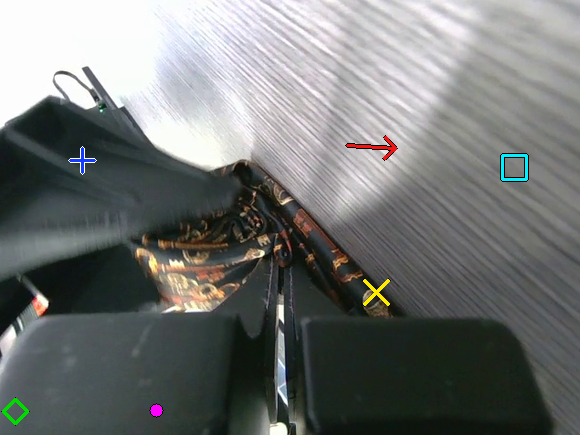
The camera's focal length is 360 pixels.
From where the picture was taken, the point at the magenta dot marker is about 1.3 inches away.
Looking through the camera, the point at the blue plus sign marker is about 5.1 inches away.
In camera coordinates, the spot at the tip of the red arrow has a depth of 2.7 inches.
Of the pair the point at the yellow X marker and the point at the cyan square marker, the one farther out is the point at the yellow X marker.
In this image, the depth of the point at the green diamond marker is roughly 1.1 inches.
